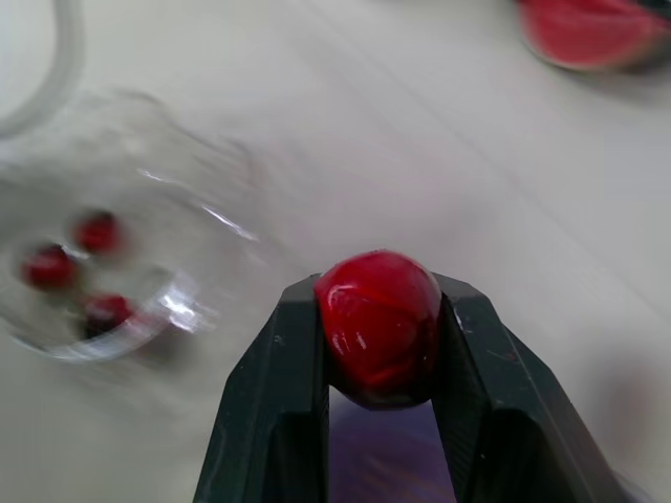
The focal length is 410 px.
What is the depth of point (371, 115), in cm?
35.6
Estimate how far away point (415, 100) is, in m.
0.367
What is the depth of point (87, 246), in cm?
28.1
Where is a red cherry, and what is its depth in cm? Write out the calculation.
Pixel: (377, 324)
Edge pixels: (371, 251), (398, 408)
Size in the image = √((398 − 371)² + (408 − 251)²) = 159 px
Real size ≈ 2.9 cm
Distance = focal length × real size / size in the image = 410 × 2.9 / 159 = 7.5 cm
